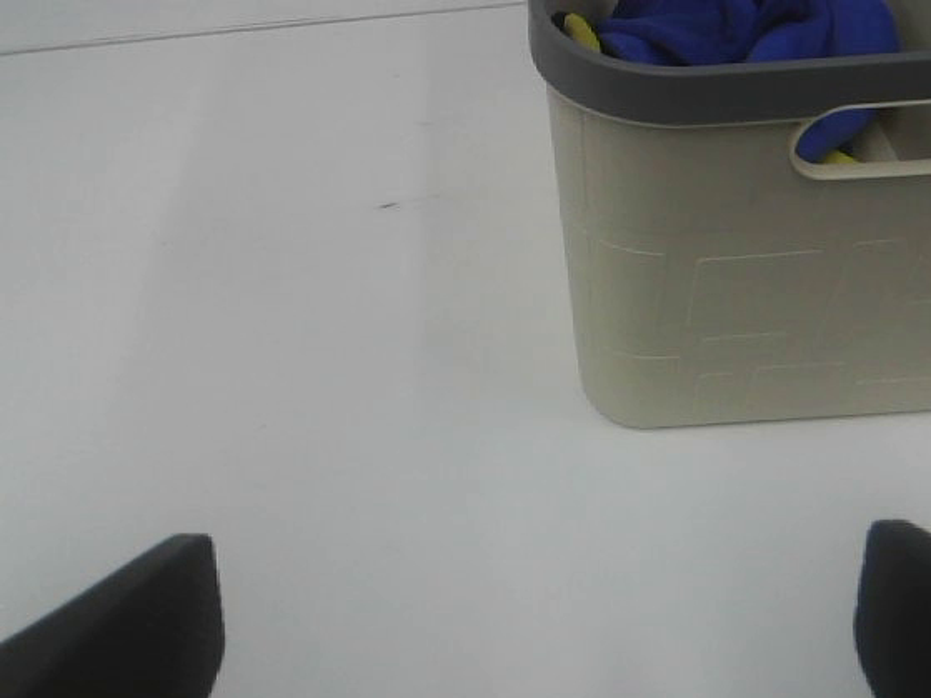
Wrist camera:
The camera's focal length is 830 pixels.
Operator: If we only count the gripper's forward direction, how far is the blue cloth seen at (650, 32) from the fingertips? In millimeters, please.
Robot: 413
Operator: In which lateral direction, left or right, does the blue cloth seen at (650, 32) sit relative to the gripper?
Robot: right
